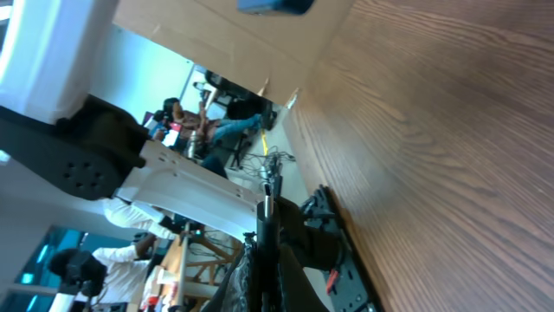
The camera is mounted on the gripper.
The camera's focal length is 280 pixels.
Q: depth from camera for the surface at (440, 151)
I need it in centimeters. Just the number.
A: 38.6
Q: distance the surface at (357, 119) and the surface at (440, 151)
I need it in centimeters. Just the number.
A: 21.0
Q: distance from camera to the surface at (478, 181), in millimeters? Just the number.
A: 329
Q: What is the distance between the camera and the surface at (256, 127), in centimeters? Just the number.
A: 366.5
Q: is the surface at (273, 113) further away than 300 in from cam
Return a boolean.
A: false
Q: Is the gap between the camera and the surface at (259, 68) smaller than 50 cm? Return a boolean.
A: false
